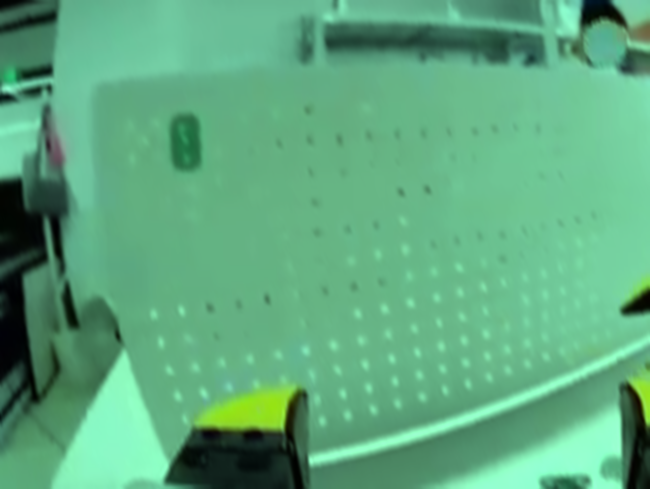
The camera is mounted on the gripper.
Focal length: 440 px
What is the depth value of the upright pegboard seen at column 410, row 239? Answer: Looks like 0.390 m.
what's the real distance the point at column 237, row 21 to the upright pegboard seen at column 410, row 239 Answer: Best guess: 2.679 m.
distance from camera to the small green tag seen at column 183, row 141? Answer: The small green tag seen at column 183, row 141 sits about 0.343 m away.
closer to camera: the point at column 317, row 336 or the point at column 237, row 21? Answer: The point at column 317, row 336 is the nearer one.
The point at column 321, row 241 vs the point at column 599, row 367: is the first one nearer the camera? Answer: yes
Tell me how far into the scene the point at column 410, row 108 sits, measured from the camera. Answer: Depth: 0.370 m.
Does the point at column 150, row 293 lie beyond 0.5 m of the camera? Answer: no
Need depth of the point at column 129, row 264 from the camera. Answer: 0.351 m.
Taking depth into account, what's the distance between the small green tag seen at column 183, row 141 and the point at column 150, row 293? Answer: I get 0.128 m.
